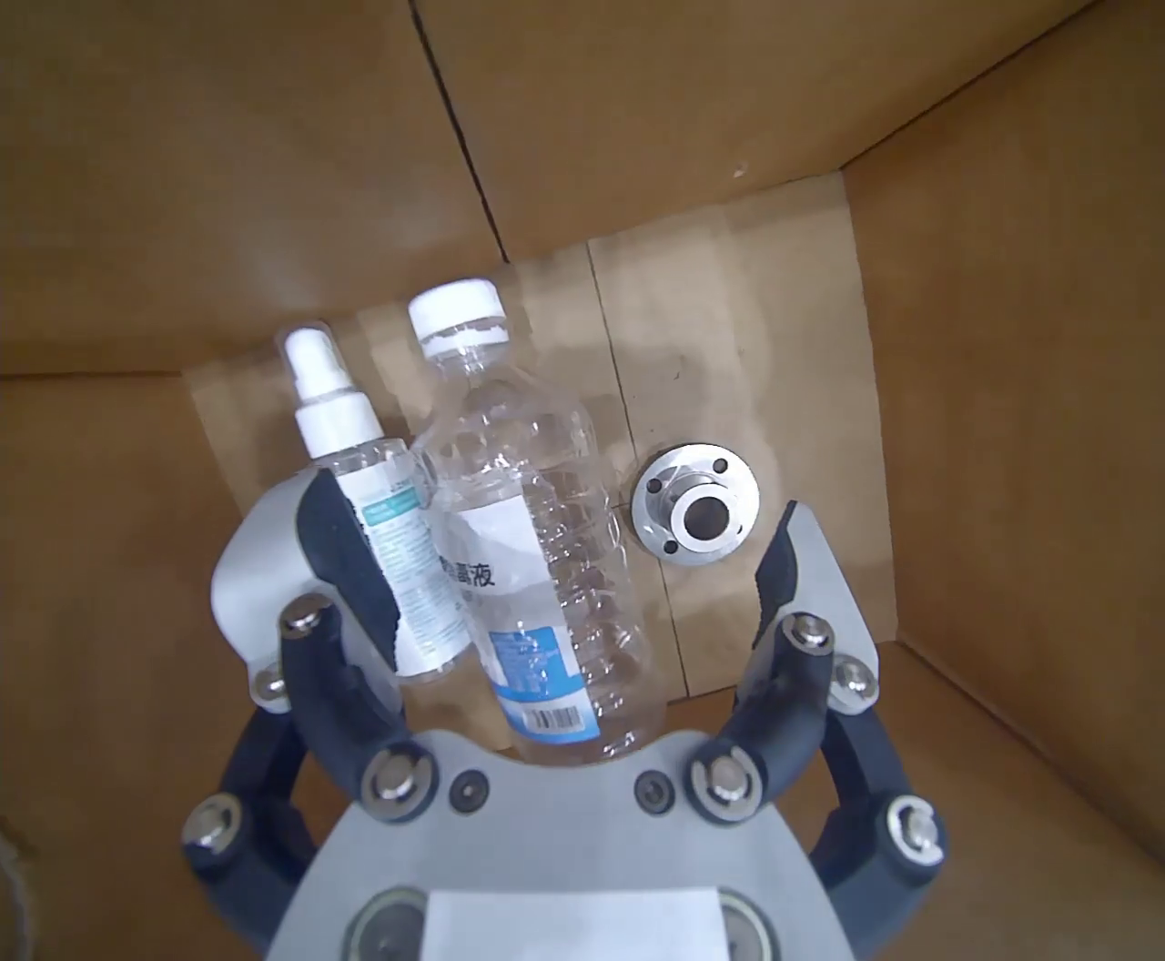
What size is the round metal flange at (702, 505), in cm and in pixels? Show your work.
Actual size ≈ 5.5 cm
Edges: (632, 505), (758, 505)
Apparent size = 758 - 632 = 126 px
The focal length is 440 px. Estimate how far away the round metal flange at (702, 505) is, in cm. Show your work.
Depth = focal length × actual size / apparent size = 440 × 5.5 / 126 = 19.2 cm
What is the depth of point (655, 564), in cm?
20.8
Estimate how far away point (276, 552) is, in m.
0.084
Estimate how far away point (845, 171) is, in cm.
17.1
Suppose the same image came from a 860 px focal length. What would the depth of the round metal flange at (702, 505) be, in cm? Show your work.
Depth = focal length × actual size / apparent size = 860 × 5.5 / 126 = 37.5 cm
